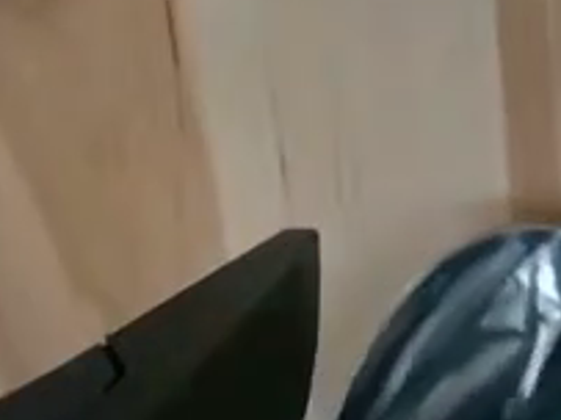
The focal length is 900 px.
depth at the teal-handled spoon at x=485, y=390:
133 mm
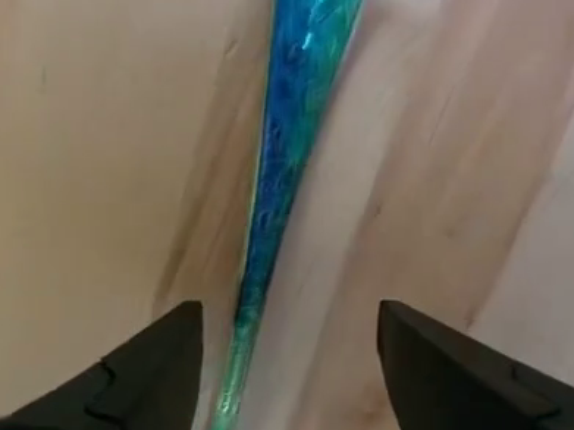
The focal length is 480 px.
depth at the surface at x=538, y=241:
132 mm
